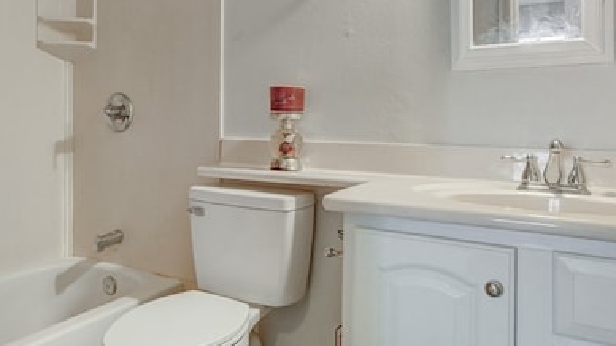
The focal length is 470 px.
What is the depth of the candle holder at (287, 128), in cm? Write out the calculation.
Edges: (287, 85), (287, 171)
Real size ≈ 29.6 cm
Apparent size = 171 - 85 = 86 px
Distance = focal length × real size / apparent size = 470 × 29.6 / 86 = 161.8 cm
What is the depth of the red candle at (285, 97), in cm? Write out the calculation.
Edges: (269, 99), (305, 99)
Real size ≈ 12.4 cm
Apparent size = 305 - 269 = 36 px
Distance = focal length × real size / apparent size = 470 × 12.4 / 36 = 161.9 cm
